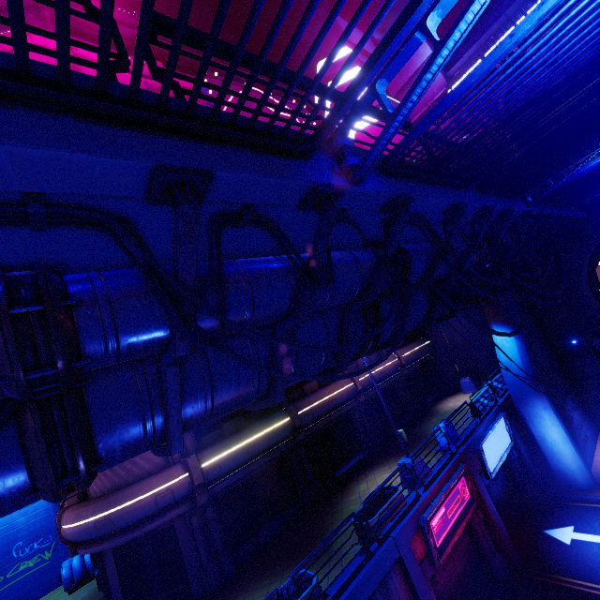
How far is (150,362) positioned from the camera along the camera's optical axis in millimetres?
3373

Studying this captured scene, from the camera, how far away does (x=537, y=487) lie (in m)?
15.5

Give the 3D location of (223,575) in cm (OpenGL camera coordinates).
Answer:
(-293, -1054, -1149)

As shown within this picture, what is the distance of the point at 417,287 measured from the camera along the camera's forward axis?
6176 mm

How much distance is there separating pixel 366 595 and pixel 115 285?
10537 millimetres

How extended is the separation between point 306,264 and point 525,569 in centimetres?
1686

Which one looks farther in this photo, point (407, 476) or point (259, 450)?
point (259, 450)

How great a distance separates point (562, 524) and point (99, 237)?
20.2 meters

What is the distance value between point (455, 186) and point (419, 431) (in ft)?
55.7

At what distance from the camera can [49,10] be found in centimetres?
1766

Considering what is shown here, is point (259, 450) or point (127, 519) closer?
point (127, 519)

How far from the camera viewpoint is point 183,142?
216cm

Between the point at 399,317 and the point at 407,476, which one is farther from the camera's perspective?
the point at 407,476

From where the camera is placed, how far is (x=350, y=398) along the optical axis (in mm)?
18000

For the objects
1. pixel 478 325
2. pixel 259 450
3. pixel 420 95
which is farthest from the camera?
pixel 259 450

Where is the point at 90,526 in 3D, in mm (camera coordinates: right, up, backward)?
(-7415, -8013, -10617)

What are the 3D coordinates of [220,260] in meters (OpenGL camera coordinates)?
(-0.72, 0.36, -2.73)

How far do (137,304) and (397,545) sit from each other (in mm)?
11110

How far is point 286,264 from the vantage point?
3.77 meters

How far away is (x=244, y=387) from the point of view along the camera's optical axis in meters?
4.12

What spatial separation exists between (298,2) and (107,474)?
5177cm

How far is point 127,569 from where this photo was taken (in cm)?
1182

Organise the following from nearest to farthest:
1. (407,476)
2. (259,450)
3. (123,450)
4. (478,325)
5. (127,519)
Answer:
(123,450) < (478,325) < (127,519) < (407,476) < (259,450)
